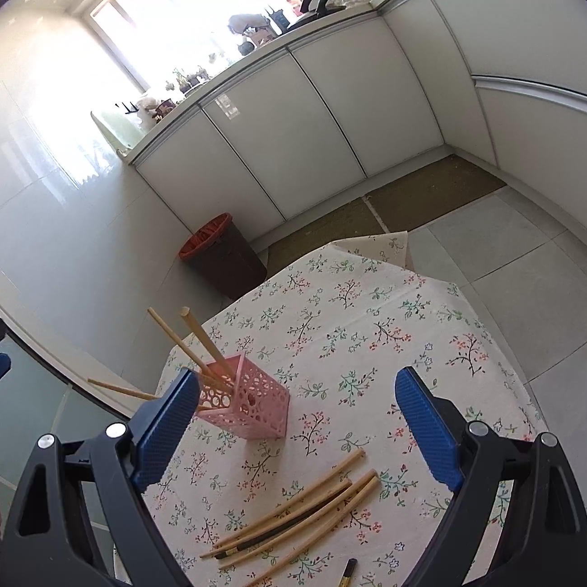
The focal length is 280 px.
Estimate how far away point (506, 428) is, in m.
0.18
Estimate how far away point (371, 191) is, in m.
1.13
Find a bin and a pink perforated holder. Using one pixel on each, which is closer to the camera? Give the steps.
Bin: pixel (219, 253), depth ≈ 97.7 cm
Pink perforated holder: pixel (257, 406), depth ≈ 29.3 cm
Depths: 29.3 < 97.7
Closer: pink perforated holder
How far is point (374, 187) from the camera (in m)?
1.11
